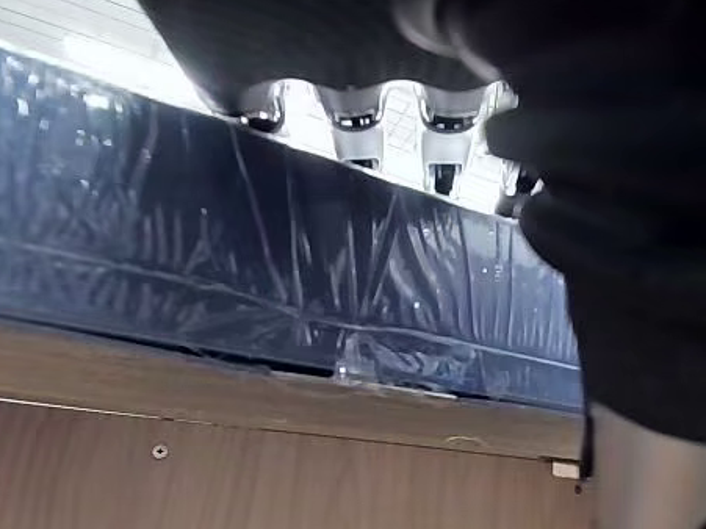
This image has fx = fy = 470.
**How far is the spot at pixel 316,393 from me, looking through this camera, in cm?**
Around 10.6cm.

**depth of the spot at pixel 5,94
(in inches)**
It's 3.4in away.

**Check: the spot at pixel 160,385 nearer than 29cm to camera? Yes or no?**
yes

